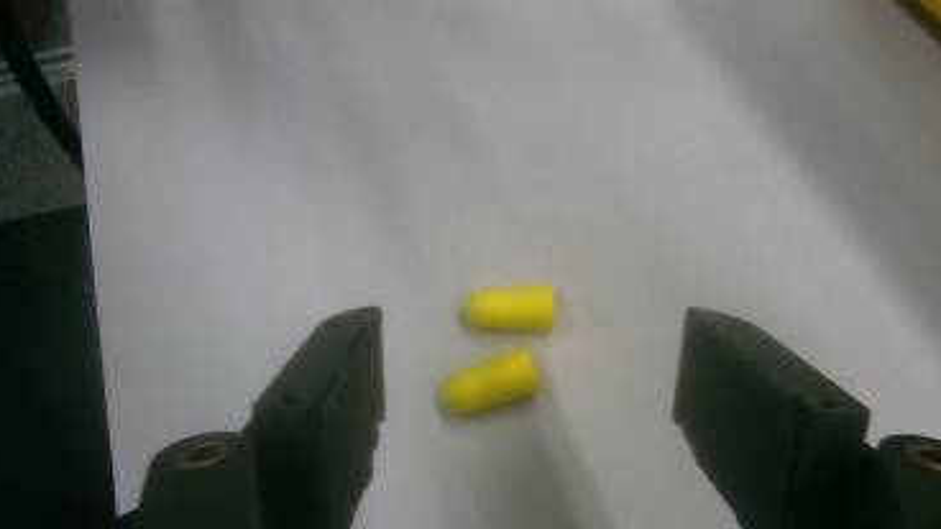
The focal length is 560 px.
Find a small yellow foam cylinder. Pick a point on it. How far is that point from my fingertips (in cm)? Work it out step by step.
Where the fingertips would meet: at (523, 338), depth ≈ 11.2 cm
Small yellow foam cylinder: at (497, 382), depth ≈ 13.7 cm
Forward = object depth - fingertip depth = 13.7 - 11.2 = 2.5 cm
Right of the fingertips ≈ -0.5 cm
Down from the fingertips ≈ 1.2 cm
Total distance = sqrt(forward^2 + right^2 + down^2) = sqrt(2.5^2 + (-0.5)^2 + 1.2^2) = 2.8 cm
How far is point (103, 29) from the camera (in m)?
0.203
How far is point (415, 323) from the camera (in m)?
0.156
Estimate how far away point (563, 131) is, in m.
0.188
